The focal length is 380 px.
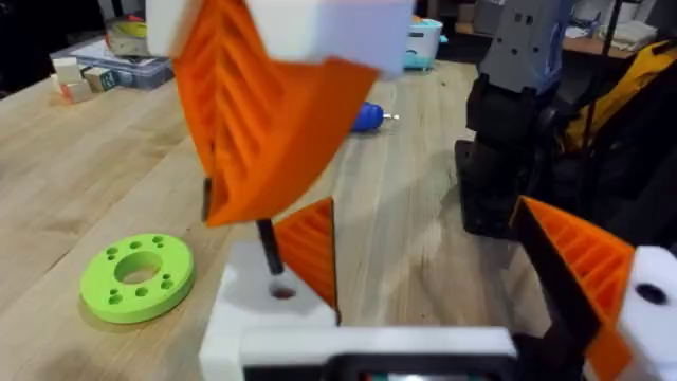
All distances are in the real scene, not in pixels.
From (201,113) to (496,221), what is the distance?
0.371 metres

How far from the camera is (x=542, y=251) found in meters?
0.143

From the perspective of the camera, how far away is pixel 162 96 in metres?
0.640

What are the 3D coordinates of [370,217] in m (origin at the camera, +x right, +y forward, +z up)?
(0.040, 0.434, -0.026)

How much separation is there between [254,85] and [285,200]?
0.115ft

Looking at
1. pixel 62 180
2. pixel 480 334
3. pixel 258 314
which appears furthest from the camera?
pixel 62 180

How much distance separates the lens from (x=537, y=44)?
342 mm

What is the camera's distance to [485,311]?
1.123ft

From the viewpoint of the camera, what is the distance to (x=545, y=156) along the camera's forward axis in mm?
403

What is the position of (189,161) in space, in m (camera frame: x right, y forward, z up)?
(-0.188, 0.498, 0.043)

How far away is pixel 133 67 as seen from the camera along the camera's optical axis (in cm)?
64.4

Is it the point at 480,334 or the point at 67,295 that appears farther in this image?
the point at 67,295

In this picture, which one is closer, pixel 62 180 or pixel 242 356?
pixel 242 356

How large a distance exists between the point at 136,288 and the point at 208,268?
64 mm

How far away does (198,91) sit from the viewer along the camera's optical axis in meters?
0.138

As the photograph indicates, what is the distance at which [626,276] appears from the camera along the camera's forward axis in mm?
117

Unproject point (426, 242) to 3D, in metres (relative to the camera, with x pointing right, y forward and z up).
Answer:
(0.097, 0.407, -0.051)

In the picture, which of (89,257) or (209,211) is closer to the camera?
(209,211)

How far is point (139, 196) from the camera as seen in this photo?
43.5cm

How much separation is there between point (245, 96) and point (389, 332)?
74 millimetres

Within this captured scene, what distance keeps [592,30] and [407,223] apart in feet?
5.657

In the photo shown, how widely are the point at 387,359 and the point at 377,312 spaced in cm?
26.4

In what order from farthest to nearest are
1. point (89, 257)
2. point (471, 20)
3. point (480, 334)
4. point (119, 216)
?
1. point (471, 20)
2. point (119, 216)
3. point (89, 257)
4. point (480, 334)
